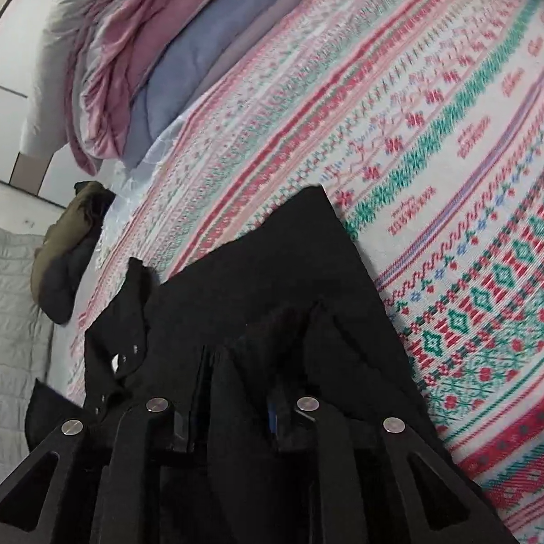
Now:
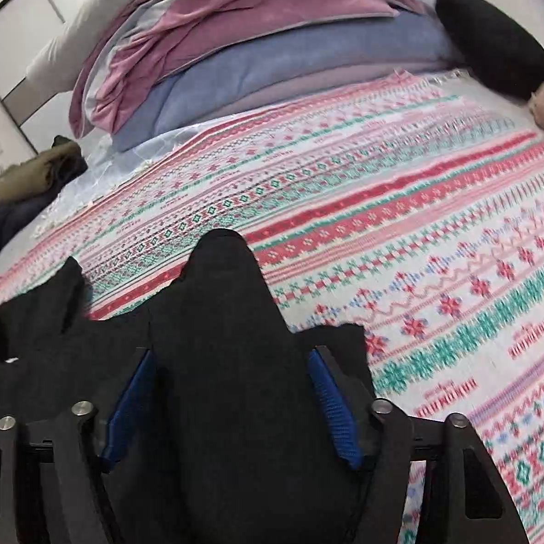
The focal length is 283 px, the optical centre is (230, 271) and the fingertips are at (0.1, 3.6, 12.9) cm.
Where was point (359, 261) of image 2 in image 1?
[320, 149]
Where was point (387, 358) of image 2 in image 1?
[355, 202]
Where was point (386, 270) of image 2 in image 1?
[340, 145]
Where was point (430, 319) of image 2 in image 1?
[381, 161]
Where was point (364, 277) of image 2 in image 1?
[326, 158]
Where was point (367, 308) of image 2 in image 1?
[333, 177]
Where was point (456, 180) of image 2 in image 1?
[378, 51]
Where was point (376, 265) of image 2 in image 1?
[333, 145]
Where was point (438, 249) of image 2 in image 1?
[375, 110]
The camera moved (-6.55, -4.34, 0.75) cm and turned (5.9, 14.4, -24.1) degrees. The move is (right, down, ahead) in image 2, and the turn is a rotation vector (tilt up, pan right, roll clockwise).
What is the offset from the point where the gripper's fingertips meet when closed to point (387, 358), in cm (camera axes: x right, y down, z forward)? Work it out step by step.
Same point in image 1: (355, 202)
Lens distortion: too large to triangulate
Depth by eye ≈ 14.1 cm
Right of the camera ≈ 9.1 cm
Down from the camera ≈ 5.0 cm
From the fingertips = (right, down, depth) - fingertips = (9.1, 5.0, 14.1) - (0.1, 3.6, 12.9) = (9.0, 1.4, 1.2) cm
Would closing now pinch that exact spot? no
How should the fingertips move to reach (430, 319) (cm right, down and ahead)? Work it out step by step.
Same point in image 1: (381, 161)
Lens distortion: too large to triangulate
Depth by eye ≈ 14.2 cm
Right of the camera ≈ 12.5 cm
Down from the camera ≈ 3.0 cm
From the fingertips = (right, down, depth) - fingertips = (12.5, 3.0, 14.2) - (0.1, 3.6, 12.9) = (12.4, -0.6, 1.3) cm
Would closing now pinch that exact spot? no
